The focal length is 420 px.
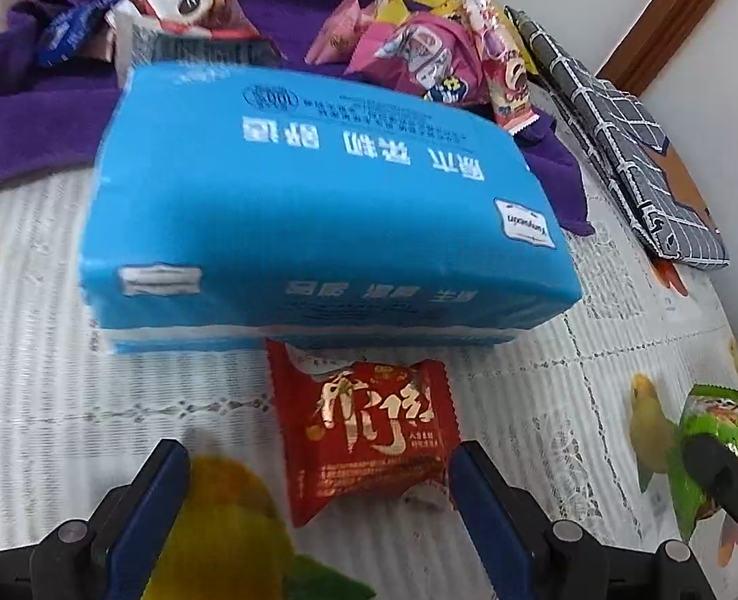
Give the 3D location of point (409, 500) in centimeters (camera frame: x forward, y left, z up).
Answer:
(13.1, -1.5, -6.7)

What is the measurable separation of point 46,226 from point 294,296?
4.41 inches

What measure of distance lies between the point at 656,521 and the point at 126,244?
269 millimetres

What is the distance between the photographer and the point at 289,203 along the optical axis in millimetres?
98

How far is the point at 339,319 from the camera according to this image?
0.119 meters

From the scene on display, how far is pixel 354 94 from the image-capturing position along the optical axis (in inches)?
5.07

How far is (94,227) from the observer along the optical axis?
0.078m

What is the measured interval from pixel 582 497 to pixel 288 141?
0.184 m

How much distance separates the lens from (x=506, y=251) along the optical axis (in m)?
0.124

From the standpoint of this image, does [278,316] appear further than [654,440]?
No

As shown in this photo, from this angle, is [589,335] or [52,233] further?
[589,335]

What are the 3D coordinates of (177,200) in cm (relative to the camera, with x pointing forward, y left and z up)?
(8.8, 4.3, 2.4)

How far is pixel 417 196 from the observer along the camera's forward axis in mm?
115

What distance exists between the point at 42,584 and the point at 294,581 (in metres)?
0.078

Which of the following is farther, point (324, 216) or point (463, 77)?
point (463, 77)

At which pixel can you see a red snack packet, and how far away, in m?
[367,436], 0.113 m

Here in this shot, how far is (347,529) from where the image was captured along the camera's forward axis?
0.389ft

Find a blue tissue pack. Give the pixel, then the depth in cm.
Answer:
[320,231], 9.9 cm

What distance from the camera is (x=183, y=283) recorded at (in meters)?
0.086
